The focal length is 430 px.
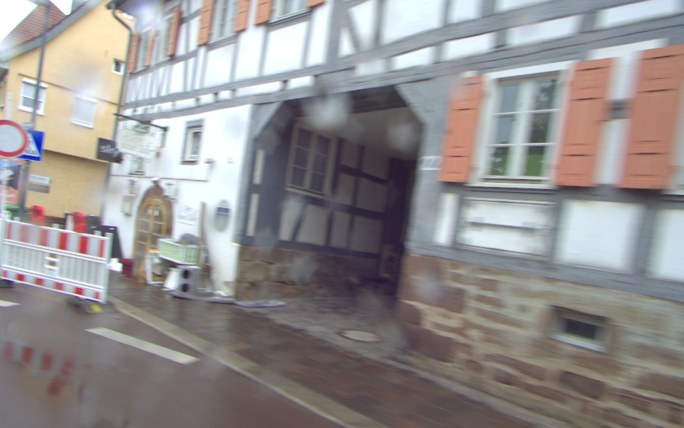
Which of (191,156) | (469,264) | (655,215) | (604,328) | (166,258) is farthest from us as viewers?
(191,156)

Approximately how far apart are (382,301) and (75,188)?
609 inches

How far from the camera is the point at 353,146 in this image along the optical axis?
9695mm

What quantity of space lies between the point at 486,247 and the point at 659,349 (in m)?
1.74

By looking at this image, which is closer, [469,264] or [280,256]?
[469,264]

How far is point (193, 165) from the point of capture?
30.0ft

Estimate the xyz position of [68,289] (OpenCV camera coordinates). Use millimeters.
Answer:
(-4078, 1068, 6106)

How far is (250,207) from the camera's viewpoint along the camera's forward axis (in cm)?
795

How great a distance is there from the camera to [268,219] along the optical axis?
8214mm

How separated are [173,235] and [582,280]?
8.01 metres

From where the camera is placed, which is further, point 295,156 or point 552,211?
point 295,156

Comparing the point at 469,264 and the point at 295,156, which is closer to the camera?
the point at 469,264

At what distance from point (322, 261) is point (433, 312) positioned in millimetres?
4247

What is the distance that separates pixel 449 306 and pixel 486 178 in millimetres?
1496

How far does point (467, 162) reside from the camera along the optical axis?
513 cm

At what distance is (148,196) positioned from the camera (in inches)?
412

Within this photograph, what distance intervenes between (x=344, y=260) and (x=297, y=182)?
201cm

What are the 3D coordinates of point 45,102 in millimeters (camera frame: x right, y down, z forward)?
(-12093, -4381, 17055)

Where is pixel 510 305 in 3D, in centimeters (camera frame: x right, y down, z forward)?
(179, 94, 465)

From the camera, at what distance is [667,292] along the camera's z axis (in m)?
3.85

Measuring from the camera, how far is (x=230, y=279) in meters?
7.87

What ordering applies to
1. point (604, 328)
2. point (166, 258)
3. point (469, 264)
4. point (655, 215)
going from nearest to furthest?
1. point (655, 215)
2. point (604, 328)
3. point (469, 264)
4. point (166, 258)

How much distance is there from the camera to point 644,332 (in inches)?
154
